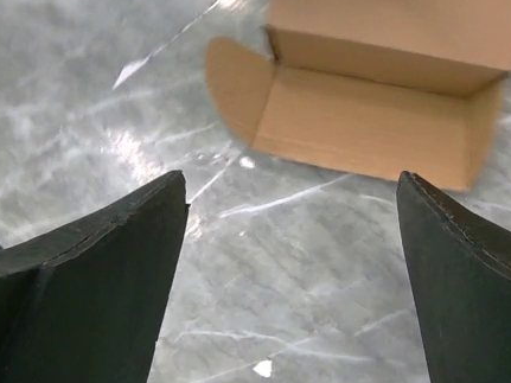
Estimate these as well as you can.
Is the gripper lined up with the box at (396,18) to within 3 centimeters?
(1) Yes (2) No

2

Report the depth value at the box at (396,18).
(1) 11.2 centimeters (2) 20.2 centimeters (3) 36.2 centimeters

2

